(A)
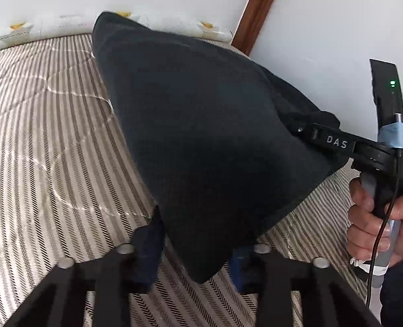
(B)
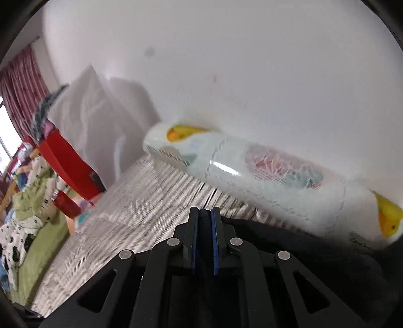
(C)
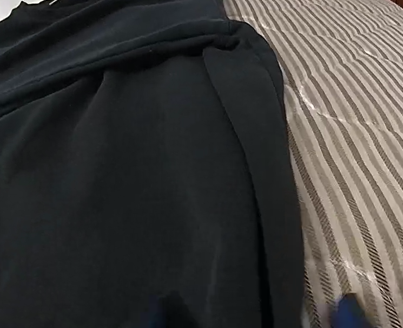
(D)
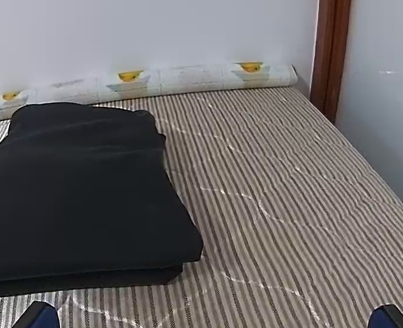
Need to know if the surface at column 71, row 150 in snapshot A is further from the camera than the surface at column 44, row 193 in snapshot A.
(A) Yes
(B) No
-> (A)
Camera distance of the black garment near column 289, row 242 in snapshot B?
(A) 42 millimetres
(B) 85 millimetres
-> (B)
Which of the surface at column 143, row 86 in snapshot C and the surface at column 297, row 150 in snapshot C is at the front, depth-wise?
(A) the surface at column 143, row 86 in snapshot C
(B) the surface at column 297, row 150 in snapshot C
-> (B)
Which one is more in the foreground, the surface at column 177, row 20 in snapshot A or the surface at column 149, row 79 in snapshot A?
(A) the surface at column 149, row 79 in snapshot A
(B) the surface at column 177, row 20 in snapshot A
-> (A)
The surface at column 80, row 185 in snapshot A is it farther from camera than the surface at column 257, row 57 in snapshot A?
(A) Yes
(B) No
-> (B)
